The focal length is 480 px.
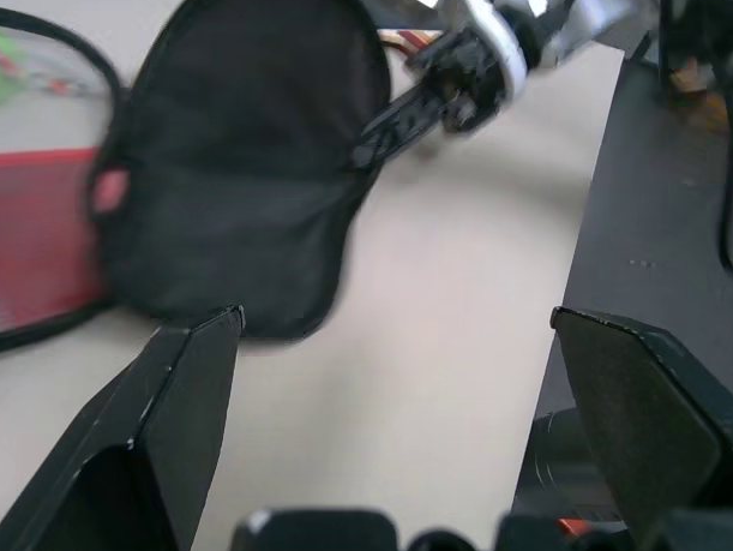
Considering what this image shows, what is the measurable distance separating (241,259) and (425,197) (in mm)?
131

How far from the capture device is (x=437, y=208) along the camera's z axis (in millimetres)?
306

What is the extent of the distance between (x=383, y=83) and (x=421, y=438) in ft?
0.78

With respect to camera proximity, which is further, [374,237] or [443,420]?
[374,237]

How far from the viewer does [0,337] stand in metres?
0.19

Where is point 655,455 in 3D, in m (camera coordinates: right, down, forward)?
(0.043, 0.027, 0.069)

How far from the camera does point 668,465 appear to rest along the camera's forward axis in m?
0.07

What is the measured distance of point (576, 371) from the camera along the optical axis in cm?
9.5

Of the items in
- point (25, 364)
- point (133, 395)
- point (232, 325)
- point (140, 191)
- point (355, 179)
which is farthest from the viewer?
point (355, 179)

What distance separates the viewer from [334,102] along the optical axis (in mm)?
312

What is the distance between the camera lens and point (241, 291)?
229mm

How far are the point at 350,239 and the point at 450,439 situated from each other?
0.400ft

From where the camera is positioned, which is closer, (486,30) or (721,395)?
(721,395)

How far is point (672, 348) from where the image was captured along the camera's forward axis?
0.07m

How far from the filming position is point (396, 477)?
189 mm

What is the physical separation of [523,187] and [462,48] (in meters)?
0.11

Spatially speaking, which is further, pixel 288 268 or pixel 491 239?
pixel 491 239

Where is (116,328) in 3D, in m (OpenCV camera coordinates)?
(-0.109, 0.023, 0.204)

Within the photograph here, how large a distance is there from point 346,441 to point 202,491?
0.13 m

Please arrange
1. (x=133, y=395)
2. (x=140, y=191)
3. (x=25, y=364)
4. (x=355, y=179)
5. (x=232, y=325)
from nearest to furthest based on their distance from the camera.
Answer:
(x=133, y=395) < (x=232, y=325) < (x=25, y=364) < (x=140, y=191) < (x=355, y=179)

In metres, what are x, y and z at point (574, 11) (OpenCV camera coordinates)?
(0.123, -0.157, 0.282)

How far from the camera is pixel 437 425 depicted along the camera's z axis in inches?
8.20

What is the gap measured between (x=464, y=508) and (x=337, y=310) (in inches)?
4.15
